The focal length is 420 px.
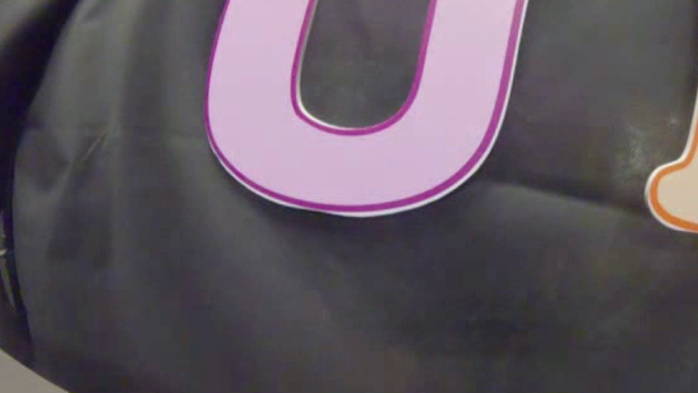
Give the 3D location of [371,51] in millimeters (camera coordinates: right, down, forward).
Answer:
(9, -128, 307)

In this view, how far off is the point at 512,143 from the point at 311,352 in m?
0.27

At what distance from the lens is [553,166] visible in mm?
255

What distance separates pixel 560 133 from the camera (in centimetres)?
25.0

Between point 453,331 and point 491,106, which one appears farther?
point 453,331

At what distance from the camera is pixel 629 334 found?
0.800 feet

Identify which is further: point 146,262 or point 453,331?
point 146,262

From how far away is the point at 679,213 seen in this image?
215 mm

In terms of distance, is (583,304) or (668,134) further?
(583,304)

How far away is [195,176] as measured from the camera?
15.34 inches

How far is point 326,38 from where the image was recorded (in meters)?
0.32

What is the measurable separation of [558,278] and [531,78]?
164 millimetres

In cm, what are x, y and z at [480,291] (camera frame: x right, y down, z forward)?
(9.6, 8.0, 28.9)

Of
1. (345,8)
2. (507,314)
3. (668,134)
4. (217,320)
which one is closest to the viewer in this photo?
(668,134)

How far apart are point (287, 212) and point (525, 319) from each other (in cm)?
21.6

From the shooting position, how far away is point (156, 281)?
1.382 feet

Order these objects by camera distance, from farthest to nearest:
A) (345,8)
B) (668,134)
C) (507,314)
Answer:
1. (345,8)
2. (507,314)
3. (668,134)

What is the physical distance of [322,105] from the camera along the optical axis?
33.0 cm

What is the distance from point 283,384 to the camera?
1.226ft

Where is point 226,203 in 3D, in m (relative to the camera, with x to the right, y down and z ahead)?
(-0.114, 0.003, 0.378)

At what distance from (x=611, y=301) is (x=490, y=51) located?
225 mm

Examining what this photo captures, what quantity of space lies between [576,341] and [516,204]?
131mm

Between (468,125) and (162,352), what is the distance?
43.2cm
